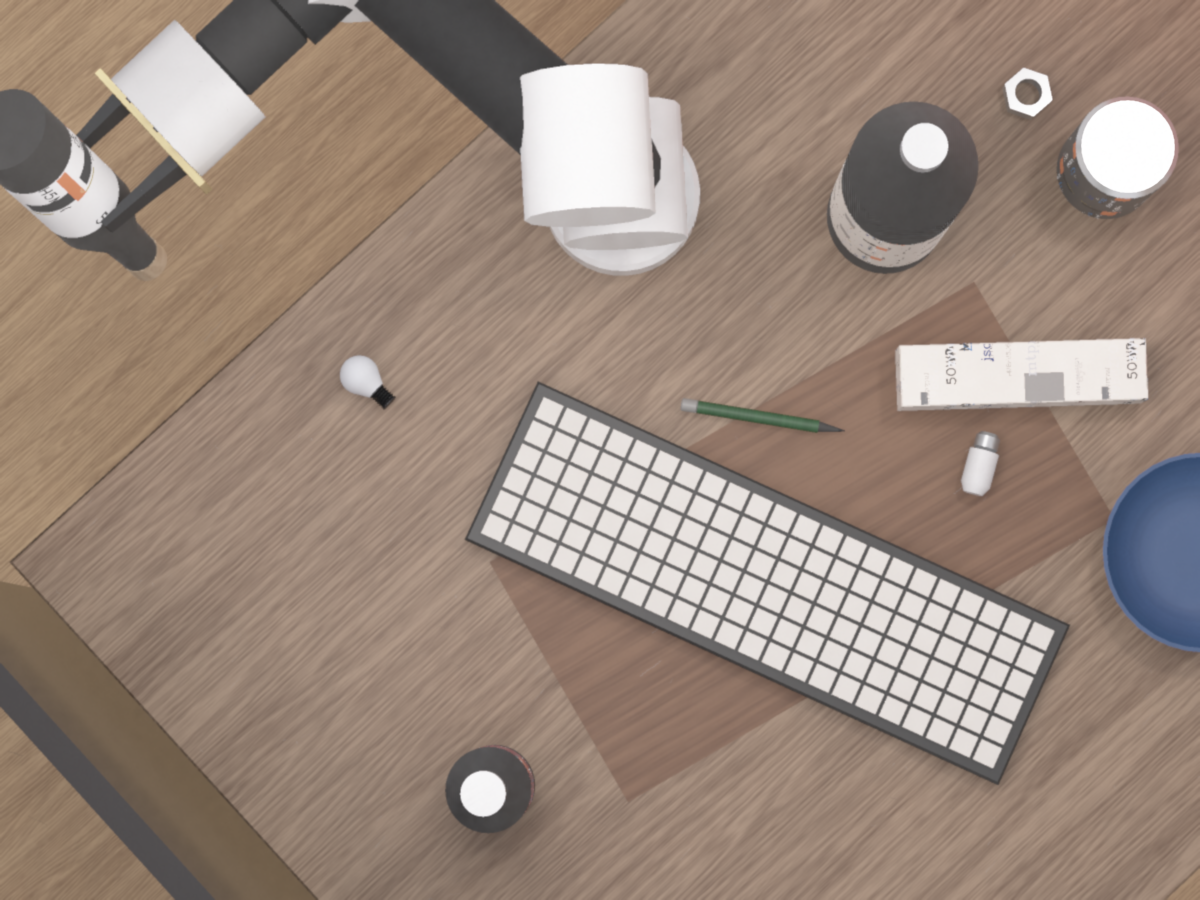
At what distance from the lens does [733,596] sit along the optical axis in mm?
2438

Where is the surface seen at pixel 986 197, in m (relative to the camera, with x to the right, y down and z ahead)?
(0.290, -0.190, 2.475)

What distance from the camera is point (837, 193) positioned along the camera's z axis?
235.8 cm

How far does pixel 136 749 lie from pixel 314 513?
0.731ft

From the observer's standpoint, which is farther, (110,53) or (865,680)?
(110,53)

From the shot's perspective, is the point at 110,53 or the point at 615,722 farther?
the point at 110,53

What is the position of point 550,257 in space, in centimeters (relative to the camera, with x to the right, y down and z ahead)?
(-3.7, -14.4, 247.2)

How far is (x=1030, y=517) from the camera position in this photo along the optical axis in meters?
2.456

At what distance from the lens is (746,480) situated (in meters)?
2.445

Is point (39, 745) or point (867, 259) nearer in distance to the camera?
point (39, 745)

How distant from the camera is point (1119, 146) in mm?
2366

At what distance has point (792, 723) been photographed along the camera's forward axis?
2445 millimetres

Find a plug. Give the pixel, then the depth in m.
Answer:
(981, 464), 2.437 m

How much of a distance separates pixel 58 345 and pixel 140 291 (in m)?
0.099

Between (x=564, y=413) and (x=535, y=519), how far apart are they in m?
0.082

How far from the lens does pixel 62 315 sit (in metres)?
3.334

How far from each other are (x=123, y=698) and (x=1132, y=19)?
3.137ft

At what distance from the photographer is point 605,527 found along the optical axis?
2439 millimetres
